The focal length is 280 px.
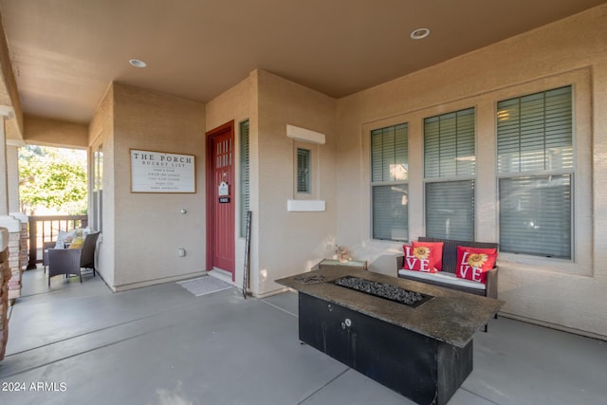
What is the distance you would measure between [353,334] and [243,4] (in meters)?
3.01

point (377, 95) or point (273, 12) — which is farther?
point (377, 95)

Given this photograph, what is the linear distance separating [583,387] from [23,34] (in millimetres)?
5914

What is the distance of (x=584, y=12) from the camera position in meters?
2.72

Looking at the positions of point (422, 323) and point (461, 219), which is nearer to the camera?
point (422, 323)

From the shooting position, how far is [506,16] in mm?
2766

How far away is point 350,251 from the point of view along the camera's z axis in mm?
4715

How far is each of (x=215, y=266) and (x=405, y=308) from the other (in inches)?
154

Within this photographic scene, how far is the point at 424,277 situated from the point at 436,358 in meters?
1.77

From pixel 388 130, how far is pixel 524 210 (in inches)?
82.9

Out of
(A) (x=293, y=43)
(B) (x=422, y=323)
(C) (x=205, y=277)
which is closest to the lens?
(B) (x=422, y=323)

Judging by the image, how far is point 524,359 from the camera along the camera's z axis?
2.30m

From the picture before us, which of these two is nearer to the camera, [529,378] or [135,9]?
[529,378]

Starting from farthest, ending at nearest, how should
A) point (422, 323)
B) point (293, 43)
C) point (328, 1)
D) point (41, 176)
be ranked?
point (41, 176) → point (293, 43) → point (328, 1) → point (422, 323)

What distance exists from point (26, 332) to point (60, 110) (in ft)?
14.8

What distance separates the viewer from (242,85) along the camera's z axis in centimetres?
418

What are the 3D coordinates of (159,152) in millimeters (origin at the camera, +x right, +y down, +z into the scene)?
(-2363, -827, 4547)

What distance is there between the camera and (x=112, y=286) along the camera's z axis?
13.6ft

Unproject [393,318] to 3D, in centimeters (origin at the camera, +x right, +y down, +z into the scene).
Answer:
(57, 73, 175)

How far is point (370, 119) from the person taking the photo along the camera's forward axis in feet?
14.8

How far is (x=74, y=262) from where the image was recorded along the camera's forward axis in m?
4.51

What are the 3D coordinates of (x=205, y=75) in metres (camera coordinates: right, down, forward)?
(-1.40, -1.82, 3.95)

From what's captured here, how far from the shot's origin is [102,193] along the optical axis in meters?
4.77
